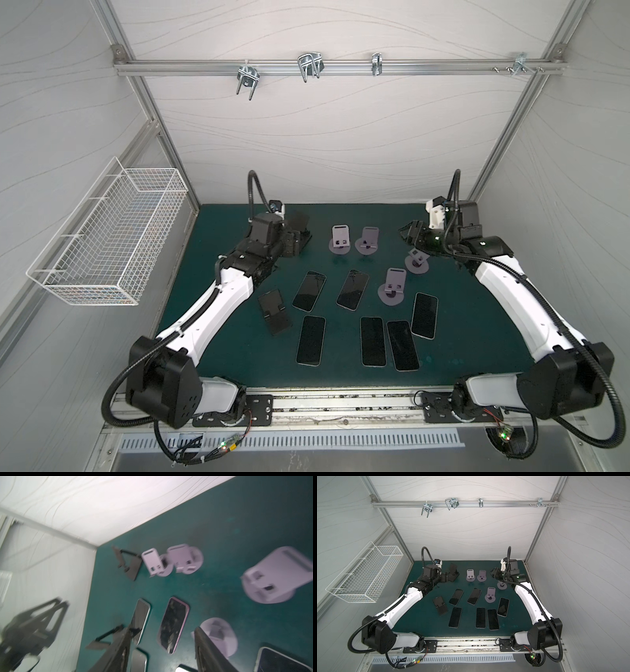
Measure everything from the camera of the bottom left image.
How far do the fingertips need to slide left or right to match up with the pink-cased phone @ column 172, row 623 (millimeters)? right 37
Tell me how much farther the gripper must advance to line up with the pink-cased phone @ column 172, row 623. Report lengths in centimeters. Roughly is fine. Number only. 18
